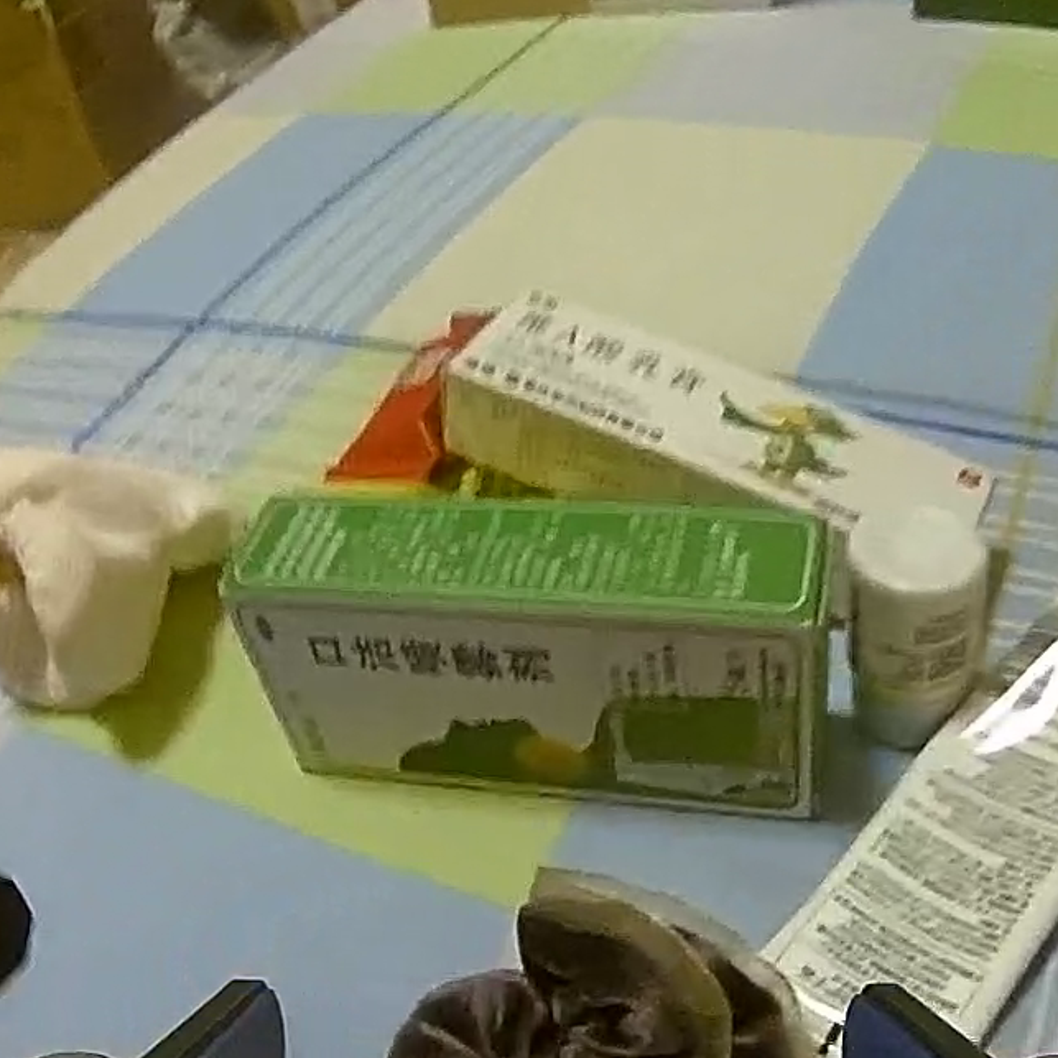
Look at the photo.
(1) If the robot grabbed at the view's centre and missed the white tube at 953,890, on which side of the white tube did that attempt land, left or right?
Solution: left
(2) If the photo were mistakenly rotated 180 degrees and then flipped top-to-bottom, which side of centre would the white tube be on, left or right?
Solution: left
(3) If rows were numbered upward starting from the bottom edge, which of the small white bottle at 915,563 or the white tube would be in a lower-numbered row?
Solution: the white tube
